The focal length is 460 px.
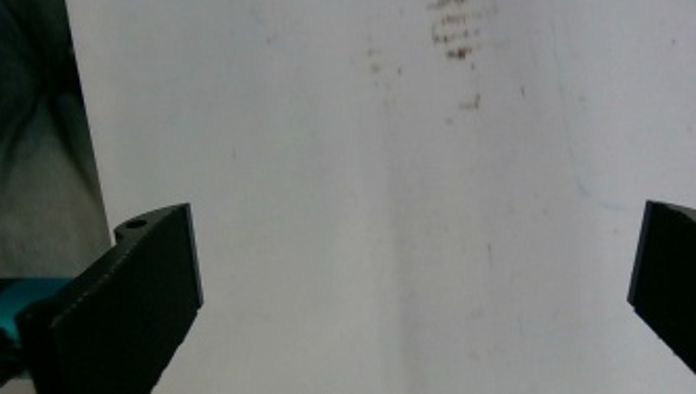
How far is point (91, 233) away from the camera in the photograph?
1.254ft

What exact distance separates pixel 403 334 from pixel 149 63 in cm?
23.5

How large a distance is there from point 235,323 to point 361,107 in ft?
0.52

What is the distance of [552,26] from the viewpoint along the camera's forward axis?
28.2cm

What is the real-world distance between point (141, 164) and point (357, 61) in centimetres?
15.0

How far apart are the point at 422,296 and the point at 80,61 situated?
26.1 centimetres

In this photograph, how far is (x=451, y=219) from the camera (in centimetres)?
28.9

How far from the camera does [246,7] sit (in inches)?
11.16

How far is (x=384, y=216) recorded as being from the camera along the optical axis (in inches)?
11.40

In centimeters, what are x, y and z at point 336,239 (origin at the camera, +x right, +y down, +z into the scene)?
(-0.7, 2.7, 29.1)

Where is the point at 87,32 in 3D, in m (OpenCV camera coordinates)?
(-0.162, -0.103, 0.286)

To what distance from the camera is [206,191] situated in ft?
0.95

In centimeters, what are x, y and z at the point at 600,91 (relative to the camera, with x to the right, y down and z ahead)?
(16.2, -6.8, 28.4)

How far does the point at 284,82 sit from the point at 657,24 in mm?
241

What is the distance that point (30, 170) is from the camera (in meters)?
0.37

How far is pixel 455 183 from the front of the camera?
0.945 feet

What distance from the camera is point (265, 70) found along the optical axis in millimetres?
285

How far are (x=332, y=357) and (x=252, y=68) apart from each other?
191 mm
